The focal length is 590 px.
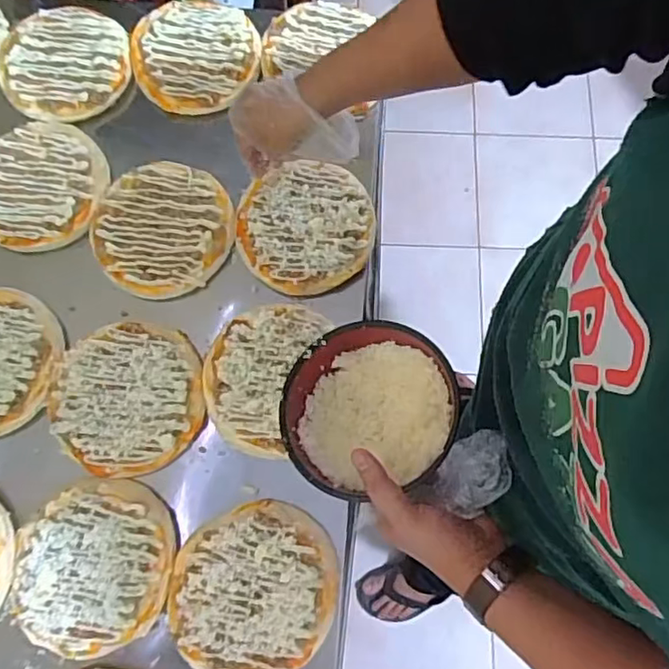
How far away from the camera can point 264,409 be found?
23.22 inches

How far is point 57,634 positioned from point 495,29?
2.020 ft

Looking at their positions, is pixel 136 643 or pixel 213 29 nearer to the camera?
pixel 136 643

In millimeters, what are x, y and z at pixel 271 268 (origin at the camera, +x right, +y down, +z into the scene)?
(-66, -70, 623)

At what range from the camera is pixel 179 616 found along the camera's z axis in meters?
0.558

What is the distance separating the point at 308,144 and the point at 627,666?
452 mm

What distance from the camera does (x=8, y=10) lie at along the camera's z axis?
762 millimetres

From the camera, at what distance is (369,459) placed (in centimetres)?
44.1

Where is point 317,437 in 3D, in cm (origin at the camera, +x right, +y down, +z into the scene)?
(-1.4, 8.6, 51.4)

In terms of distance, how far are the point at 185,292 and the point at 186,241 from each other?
2.14 inches

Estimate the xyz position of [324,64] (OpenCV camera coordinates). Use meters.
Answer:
(-0.009, -0.220, 0.470)

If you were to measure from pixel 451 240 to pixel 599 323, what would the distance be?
1218 millimetres

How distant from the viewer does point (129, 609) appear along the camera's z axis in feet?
1.834

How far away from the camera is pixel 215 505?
59.5 centimetres

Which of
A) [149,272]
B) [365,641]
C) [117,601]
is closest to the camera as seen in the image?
[117,601]

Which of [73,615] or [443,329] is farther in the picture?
[443,329]

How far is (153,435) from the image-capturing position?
0.595 m

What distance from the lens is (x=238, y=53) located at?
0.678 meters

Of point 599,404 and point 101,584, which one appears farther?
point 101,584

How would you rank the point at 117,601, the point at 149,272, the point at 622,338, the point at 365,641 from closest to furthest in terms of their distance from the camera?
the point at 622,338, the point at 117,601, the point at 149,272, the point at 365,641

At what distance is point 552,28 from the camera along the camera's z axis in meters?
0.369

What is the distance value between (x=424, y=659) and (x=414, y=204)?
1000 millimetres

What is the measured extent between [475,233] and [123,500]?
1080 millimetres
